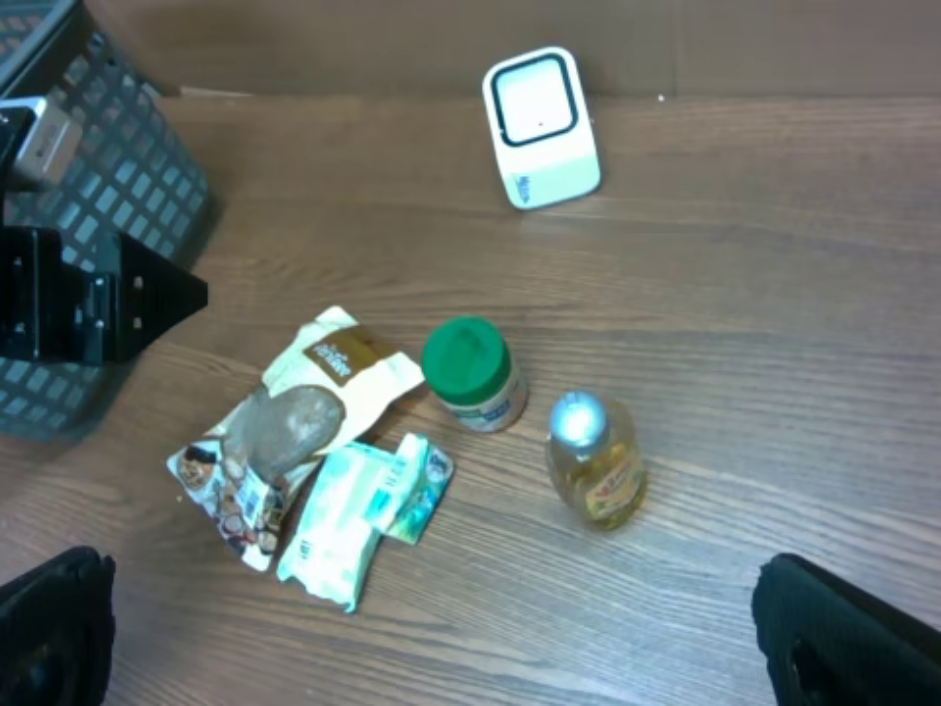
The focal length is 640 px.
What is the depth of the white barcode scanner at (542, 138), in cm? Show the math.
True span: about 13.9 cm
Opposite edges: (522, 55), (558, 200)
Apparent span = sqrt((558 - 522)^2 + (200 - 55)^2) = 149 px
Depth = focal length * true span / apparent span = 640 * 13.9 / 149 = 59.7 cm
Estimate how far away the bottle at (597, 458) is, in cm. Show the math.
True span: about 5.3 cm
Opposite edges: (551, 471), (636, 448)
Apparent span = sqrt((636 - 551)^2 + (471 - 448)^2) = 88 px
Depth = focal length * true span / apparent span = 640 * 5.3 / 88 = 38.5 cm
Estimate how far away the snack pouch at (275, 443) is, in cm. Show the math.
True span: about 21.4 cm
Opposite edges: (213, 519), (366, 332)
Apparent span = sqrt((366 - 213)^2 + (519 - 332)^2) = 242 px
Depth = focal length * true span / apparent span = 640 * 21.4 / 242 = 56.6 cm
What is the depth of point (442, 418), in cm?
55.5
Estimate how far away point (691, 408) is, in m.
0.488
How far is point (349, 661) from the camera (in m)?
0.483
